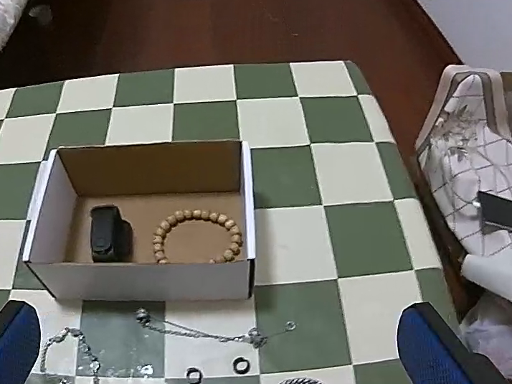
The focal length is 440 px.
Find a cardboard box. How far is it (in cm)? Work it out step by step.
Pixel: (155, 179)
Endpoints: (136, 145), (140, 300)
Apparent span = √((140 − 136)² + (300 − 145)²) = 155 px
Actual span ≈ 14.0 cm
Depth = focal length × actual span / apparent span = 440 × 14.0 / 155 = 39.7 cm
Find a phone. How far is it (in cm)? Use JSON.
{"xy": [498, 212], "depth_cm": 68.9}
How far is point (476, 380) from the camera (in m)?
0.07
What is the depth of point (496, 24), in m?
0.96
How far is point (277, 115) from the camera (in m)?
0.52
